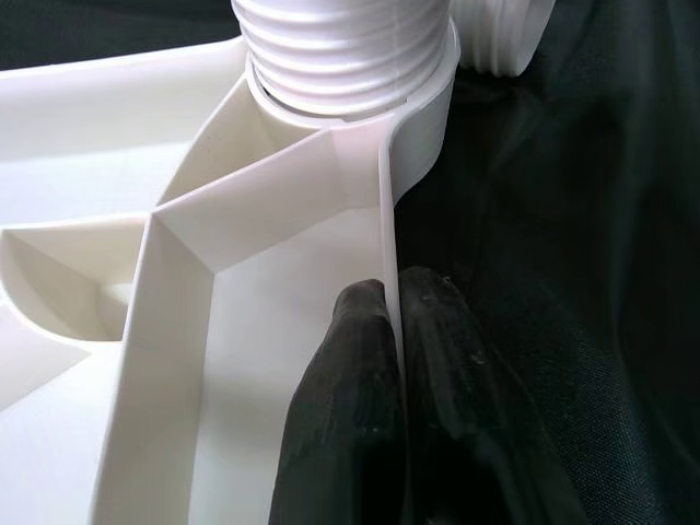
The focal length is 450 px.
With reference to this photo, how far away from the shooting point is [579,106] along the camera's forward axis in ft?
0.49

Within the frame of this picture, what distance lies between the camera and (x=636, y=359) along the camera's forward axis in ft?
0.35

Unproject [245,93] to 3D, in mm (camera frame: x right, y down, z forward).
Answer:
(-34, -52, 138)

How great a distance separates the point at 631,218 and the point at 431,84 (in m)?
0.07

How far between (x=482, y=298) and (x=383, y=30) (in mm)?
72

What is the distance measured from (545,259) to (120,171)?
6.27 inches

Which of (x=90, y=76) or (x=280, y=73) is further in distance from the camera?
(x=90, y=76)

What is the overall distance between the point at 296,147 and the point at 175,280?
0.05m

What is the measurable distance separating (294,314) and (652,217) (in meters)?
0.11

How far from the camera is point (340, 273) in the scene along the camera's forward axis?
0.13 metres

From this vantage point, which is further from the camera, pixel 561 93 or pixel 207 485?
pixel 561 93

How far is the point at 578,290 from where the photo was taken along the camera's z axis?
4.67 inches

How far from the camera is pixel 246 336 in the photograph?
13.1cm

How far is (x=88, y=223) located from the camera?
0.13 m

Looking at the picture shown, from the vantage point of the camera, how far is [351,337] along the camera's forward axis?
68 mm

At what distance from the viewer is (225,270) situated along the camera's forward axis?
0.468 feet

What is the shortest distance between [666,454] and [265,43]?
5.00 inches

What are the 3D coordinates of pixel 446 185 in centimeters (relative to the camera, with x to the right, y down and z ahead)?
(2.9, -2.4, 14.3)

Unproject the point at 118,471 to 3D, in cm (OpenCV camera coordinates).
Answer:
(-4.8, 4.3, 8.9)

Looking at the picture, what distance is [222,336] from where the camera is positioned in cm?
13.2

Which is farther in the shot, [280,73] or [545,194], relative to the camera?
[545,194]
